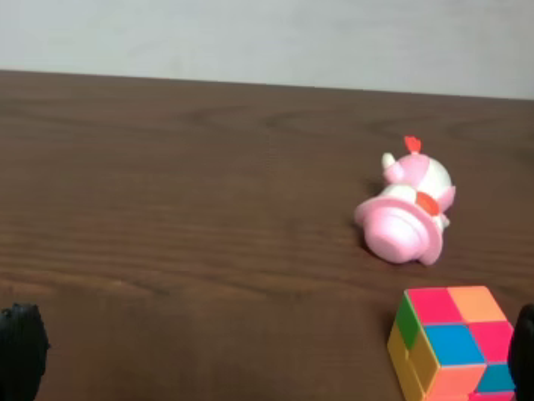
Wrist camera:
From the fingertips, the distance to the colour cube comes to 18.4 centimeters.
